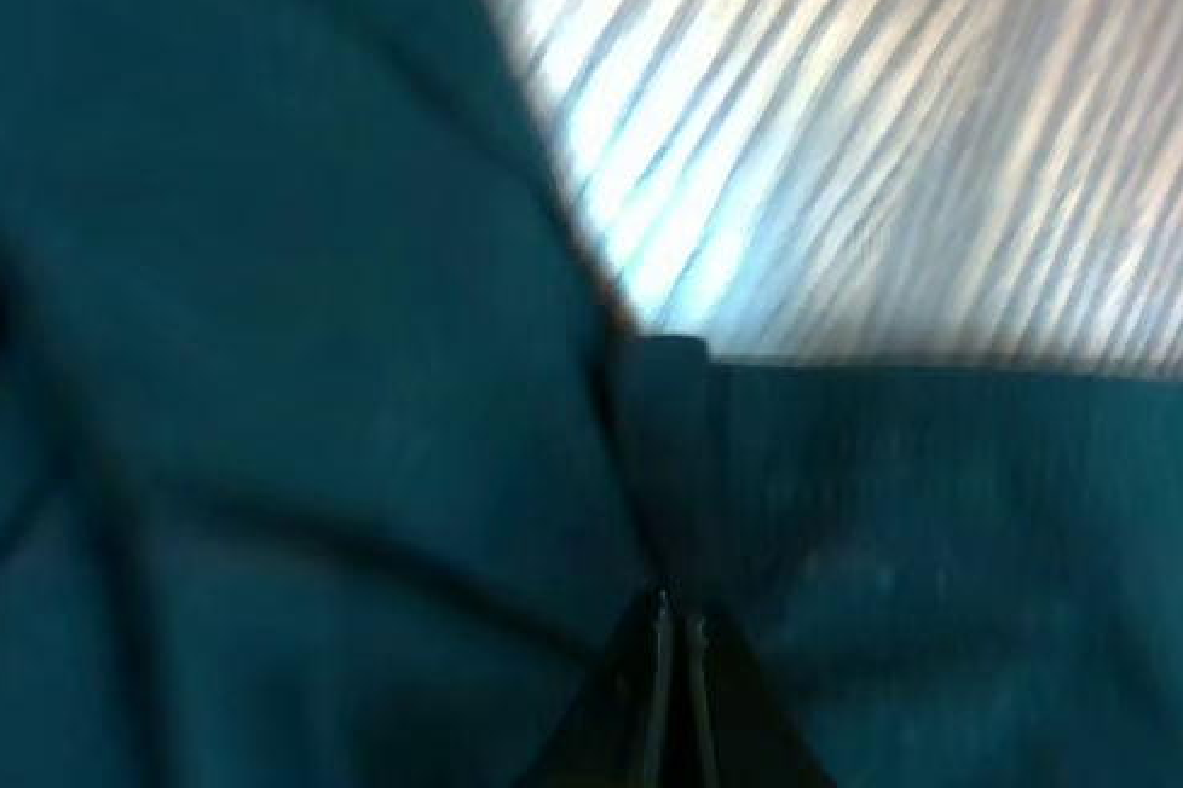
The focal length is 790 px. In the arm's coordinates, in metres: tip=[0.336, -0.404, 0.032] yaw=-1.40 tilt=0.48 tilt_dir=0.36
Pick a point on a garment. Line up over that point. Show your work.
Garment: at (313, 472)
Spot straight below the gripper: (696, 568)
Error right in the image ≈ -0.063 m
Error up in the image ≈ 0.014 m
Image right, in the arm's axes = (cos(yaw), sin(yaw)) = (cos(-1.40), sin(-1.40)) = (0.170, -0.985)
Image up, in the arm's axes = (-sin(yaw), cos(yaw)) = (0.985, 0.170)
Move = error right * image right + error up * image up = -0.063 * (0.170, -0.985) + 0.014 * (0.985, 0.170) = (0.003, 0.064) m
Goal = tip + move = (0.336, -0.404) + (0.003, 0.064) = (0.339, -0.340) m
Length of the move = sqrt(0.003^2 + 0.064^2) = 0.064 m
Lined up before the move (within 0.02 m)? 0.064 >= 0.02, so no
